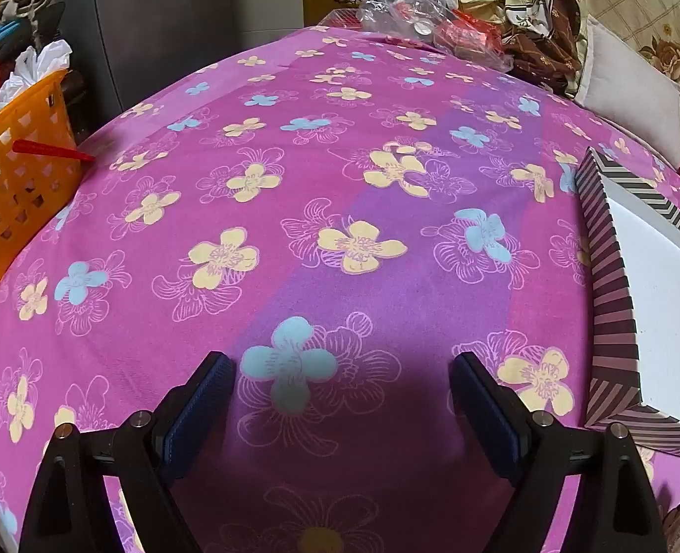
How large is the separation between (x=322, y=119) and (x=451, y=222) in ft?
0.526

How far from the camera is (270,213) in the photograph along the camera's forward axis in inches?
6.79

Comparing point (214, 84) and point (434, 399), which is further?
point (214, 84)

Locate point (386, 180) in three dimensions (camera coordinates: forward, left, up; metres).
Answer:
(0.191, -0.030, 0.063)

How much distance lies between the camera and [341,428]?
0.104 meters

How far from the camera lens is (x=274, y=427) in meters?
0.103

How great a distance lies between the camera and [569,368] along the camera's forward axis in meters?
0.112

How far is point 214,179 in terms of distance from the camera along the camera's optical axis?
19.6 cm

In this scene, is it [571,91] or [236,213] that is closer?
[236,213]

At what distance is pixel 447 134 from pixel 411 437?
242 mm

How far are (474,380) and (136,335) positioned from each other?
0.489 feet

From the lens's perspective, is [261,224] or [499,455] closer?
[499,455]

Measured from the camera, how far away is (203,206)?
178 mm

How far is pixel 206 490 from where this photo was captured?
3.38 inches

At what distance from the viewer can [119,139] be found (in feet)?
0.849

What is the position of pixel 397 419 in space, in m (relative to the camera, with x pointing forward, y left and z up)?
(0.105, -0.022, -0.055)

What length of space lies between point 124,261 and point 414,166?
20.3cm

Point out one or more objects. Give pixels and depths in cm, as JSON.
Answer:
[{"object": "pink flowered bedspread", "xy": [342, 188], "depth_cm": 18.6}]
